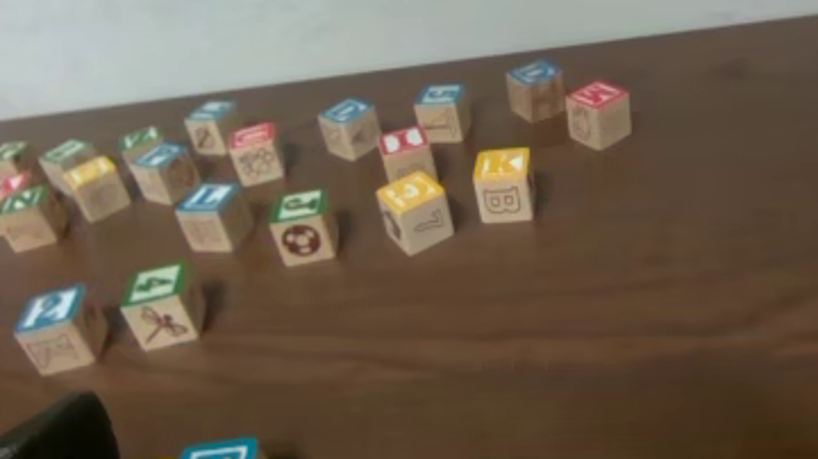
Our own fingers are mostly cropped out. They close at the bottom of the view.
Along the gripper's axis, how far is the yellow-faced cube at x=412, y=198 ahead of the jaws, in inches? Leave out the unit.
11.3
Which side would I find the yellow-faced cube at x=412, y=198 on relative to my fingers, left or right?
left
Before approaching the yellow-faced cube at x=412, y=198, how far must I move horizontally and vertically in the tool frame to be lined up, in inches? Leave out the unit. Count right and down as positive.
[-1.3, 4.3]
